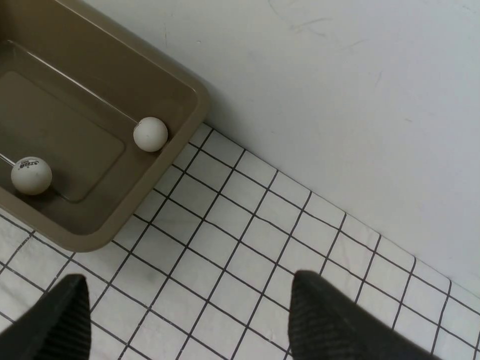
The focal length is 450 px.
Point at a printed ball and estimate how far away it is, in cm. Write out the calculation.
Position in the image: (31, 175)
Endpoints: (31, 156), (31, 195)
Span in pixels = 195 - 156 = 39 px
Real span ~ 4.0 cm
Depth = focal length * real span / span in pixels = 450 * 4.0 / 39 = 46.2 cm
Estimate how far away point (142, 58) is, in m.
0.493
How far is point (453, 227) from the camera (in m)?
0.482
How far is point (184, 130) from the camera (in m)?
0.457
